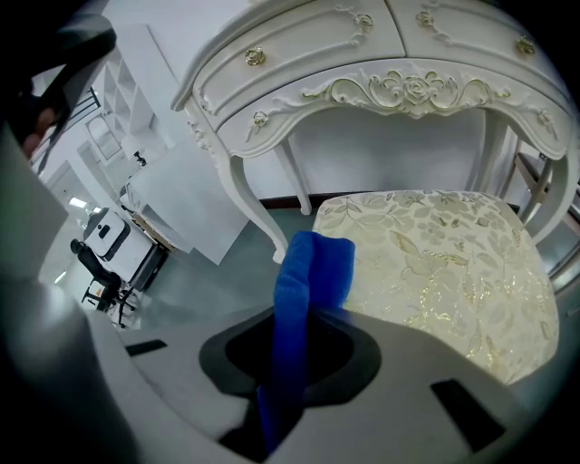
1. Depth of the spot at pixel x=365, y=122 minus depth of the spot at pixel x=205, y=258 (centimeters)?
-58.6 cm
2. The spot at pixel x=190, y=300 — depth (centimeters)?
79.1 cm
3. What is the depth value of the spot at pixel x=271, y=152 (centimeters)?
70.4 cm
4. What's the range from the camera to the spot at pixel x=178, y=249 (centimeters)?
135.1 cm
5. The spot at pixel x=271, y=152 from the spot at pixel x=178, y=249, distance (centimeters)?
153.3 cm
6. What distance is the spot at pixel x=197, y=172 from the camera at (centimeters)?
69.5 cm
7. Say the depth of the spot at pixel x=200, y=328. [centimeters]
61.3 cm
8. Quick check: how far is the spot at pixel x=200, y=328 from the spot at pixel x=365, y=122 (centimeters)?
130.9 cm
